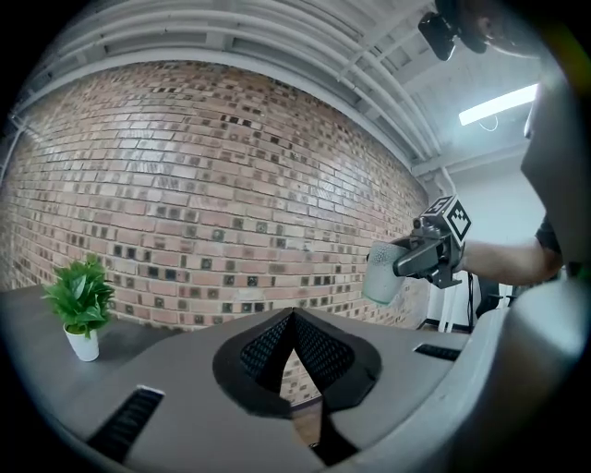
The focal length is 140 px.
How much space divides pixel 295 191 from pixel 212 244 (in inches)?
18.14

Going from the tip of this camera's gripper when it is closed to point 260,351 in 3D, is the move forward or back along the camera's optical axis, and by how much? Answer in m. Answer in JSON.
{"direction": "back", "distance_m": 0.051}

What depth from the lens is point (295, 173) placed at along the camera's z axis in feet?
2.303

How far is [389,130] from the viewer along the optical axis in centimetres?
130.5

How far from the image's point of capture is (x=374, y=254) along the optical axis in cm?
21.1

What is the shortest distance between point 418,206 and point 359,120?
1.413 metres

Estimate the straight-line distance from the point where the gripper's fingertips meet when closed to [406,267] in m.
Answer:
0.152

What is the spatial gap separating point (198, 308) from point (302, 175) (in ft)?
2.611

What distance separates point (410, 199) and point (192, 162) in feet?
6.920

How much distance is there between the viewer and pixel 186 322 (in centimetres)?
43.0

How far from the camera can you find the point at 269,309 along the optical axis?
58.8 centimetres

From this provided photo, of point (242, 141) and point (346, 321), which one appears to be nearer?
point (346, 321)

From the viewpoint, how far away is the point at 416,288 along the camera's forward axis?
1358 millimetres

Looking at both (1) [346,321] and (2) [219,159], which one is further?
(2) [219,159]

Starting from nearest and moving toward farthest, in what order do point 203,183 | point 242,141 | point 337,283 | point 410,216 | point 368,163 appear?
point 203,183 → point 242,141 → point 337,283 → point 368,163 → point 410,216

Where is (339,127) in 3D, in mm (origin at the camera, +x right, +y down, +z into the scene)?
(358, -862, 916)

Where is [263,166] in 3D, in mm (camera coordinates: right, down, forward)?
(-148, -337, 626)

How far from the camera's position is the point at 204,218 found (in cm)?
50.1

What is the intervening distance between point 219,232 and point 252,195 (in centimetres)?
21.6

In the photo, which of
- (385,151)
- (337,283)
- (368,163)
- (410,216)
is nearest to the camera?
(337,283)

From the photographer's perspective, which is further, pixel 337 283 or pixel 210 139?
pixel 337 283

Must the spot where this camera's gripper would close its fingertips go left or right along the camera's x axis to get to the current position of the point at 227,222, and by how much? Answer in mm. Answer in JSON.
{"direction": "left", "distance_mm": 283}

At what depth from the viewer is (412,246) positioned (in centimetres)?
22.2

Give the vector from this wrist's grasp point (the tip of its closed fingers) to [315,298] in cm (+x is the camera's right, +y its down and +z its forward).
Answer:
(10.3, 28.0, 58.8)

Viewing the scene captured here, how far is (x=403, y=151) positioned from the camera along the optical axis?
151.1 cm

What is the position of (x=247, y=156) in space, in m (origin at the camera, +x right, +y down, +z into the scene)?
(-0.221, -0.380, 0.594)

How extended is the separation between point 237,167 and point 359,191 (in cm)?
81.1
